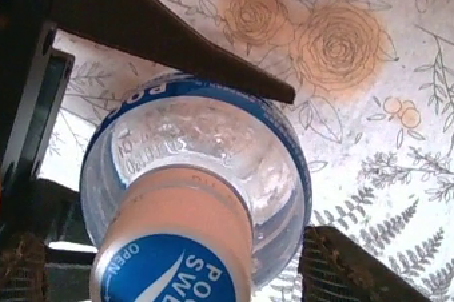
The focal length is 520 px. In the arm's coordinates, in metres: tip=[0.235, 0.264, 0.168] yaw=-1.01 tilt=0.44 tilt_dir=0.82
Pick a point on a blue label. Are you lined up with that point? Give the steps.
Blue label: pixel (168, 291)
Going straight down, the gripper lands at: (174, 256)
Error right in the picture ≈ -0.001 m
Error up in the picture ≈ -0.005 m
Picture right, in the arm's axes = (cos(yaw), sin(yaw)) = (cos(-1.01), sin(-1.01)) = (0.532, -0.847)
Picture up, in the arm's axes = (-sin(yaw), cos(yaw)) = (0.847, 0.532)
Move = error right * picture right + error up * picture up = -0.001 * (0.532, -0.847) + (-0.005) * (0.847, 0.532) = (-0.005, -0.002) m
Target = tip + move = (0.235, 0.264) + (-0.005, -0.002) = (0.230, 0.262) m
Length of the move = sqrt((-0.005)^2 + (-0.002)^2) = 0.005 m
Lined up (within 0.02 m)? 0.005 < 0.02, so yes
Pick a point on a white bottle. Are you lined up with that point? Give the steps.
White bottle: pixel (195, 177)
Going straight down, the gripper lands at: (174, 256)
Error right in the picture ≈ 0.002 m
Error up in the picture ≈ 0.011 m
Picture right, in the arm's axes = (cos(yaw), sin(yaw)) = (cos(-1.01), sin(-1.01)) = (0.532, -0.847)
Picture up, in the arm's axes = (-sin(yaw), cos(yaw)) = (0.847, 0.532)
Move = error right * picture right + error up * picture up = 0.002 * (0.532, -0.847) + 0.011 * (0.847, 0.532) = (0.010, 0.004) m
Target = tip + move = (0.235, 0.264) + (0.010, 0.004) = (0.245, 0.268) m
Length of the move = sqrt(0.010^2 + 0.004^2) = 0.011 m
Lined up (within 0.02 m)? 0.011 < 0.02, so yes
